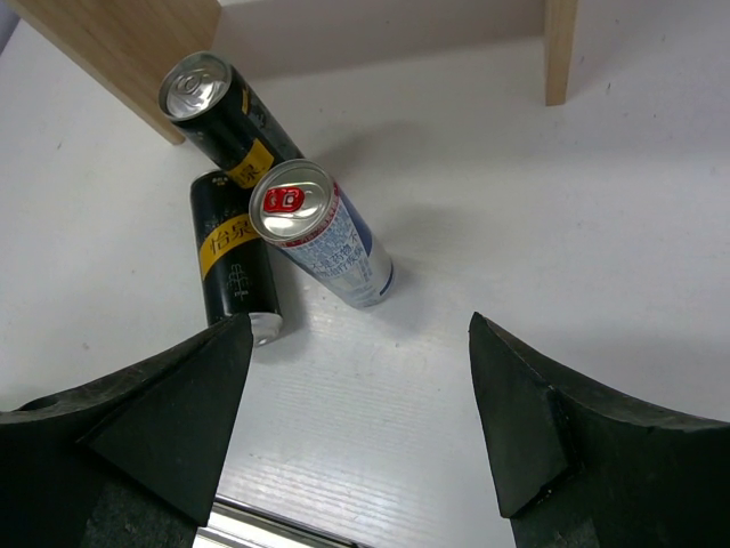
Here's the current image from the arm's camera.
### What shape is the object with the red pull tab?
It's a slim cylinder.

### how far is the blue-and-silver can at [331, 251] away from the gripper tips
Roughly 4.7 inches

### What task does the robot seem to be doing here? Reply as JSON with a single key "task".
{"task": "picking up drink cans"}

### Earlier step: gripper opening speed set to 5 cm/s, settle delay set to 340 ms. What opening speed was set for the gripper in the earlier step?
The gripper opening speed was set to 5 cm/s.

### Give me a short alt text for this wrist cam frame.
Gripper over drink cans on white surface

